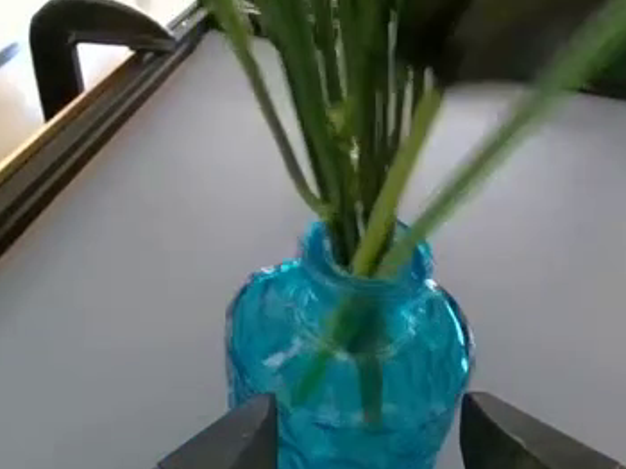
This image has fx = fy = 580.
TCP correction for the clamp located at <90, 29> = 17.0 cm left, 11.0 cm up
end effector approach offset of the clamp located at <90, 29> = 34.9 cm
